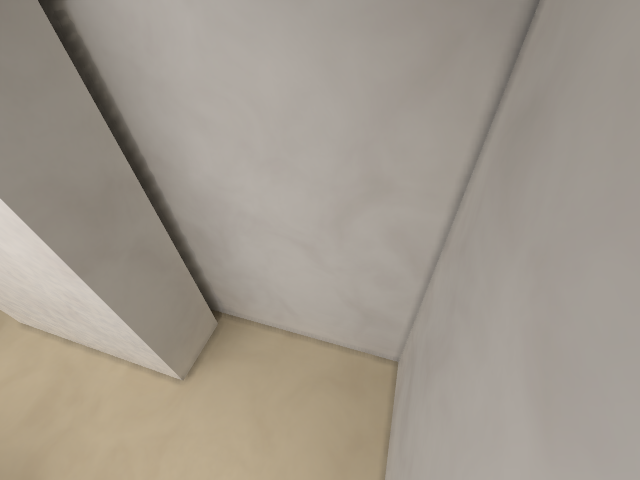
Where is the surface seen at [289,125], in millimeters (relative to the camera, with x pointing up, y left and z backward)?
(413, 110, -1028)

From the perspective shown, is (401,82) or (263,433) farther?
(263,433)

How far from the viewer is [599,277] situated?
0.998ft

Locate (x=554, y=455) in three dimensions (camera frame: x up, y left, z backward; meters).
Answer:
(-0.241, -0.262, -0.319)

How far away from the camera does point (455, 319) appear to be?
2.662 feet

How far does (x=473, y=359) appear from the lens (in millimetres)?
616

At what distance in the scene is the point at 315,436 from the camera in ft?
5.635

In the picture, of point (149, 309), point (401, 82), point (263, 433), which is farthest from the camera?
point (263, 433)

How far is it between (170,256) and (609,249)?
1.769 meters

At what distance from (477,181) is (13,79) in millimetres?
1440

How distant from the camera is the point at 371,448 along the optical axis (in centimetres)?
166.7

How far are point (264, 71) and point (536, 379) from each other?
102.6 cm

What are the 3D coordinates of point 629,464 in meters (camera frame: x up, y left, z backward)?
(-0.183, -0.253, -0.233)

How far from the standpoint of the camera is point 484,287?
2.081 feet

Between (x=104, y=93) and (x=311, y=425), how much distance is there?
2.024 m

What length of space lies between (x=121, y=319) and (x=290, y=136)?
3.961ft

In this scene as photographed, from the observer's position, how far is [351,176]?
1096 millimetres

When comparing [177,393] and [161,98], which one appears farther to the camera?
[177,393]

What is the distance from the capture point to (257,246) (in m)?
1.583

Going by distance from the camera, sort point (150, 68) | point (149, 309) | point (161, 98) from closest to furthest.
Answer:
point (150, 68) < point (161, 98) < point (149, 309)

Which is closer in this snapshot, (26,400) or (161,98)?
(161,98)

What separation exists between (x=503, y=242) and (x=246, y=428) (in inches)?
72.72

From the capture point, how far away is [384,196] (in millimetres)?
1113
